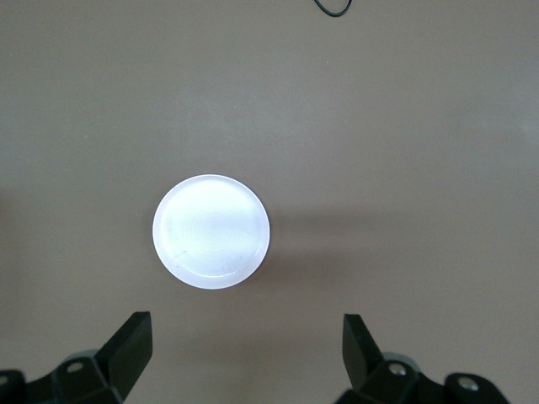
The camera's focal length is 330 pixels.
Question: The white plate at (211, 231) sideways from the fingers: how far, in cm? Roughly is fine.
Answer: left: 8 centimeters

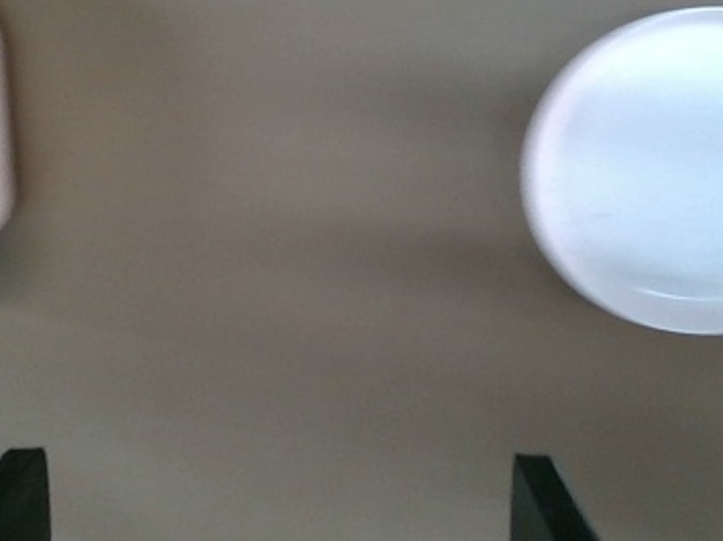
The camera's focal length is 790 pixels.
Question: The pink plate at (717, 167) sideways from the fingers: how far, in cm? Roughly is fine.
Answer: right: 22 centimeters

